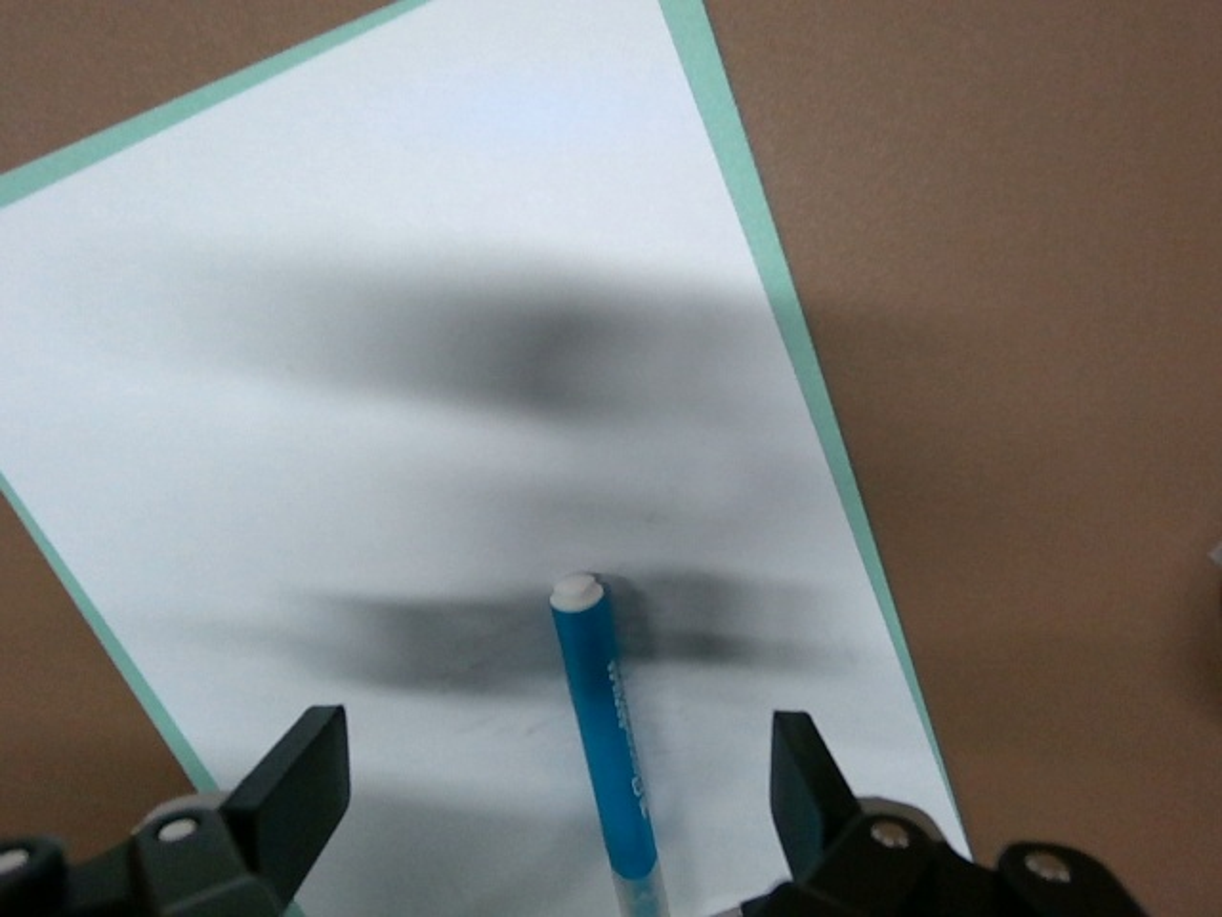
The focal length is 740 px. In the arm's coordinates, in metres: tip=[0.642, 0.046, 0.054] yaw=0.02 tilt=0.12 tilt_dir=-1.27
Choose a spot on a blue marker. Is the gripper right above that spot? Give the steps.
Blue marker: at (579, 597)
Spot straight below the gripper: (570, 641)
Error right in the image ≈ 0.003 m
Error up in the image ≈ 0.012 m
Image right, in the arm's axes = (cos(yaw), sin(yaw)) = (cos(0.02), sin(0.02)) = (1.000, 0.020)
Image up, in the arm's axes = (-sin(yaw), cos(yaw)) = (-0.020, 1.000)
Move = error right * image right + error up * image up = 0.003 * (1.000, 0.020) + 0.012 * (-0.020, 1.000) = (0.003, 0.012) m
Target = tip + move = (0.642, 0.046) + (0.003, 0.012) = (0.645, 0.058) m
Length of the move = sqrt(0.003^2 + 0.012^2) = 0.012 m
Lined up (within 0.02 m)? 0.012 < 0.02, so yes
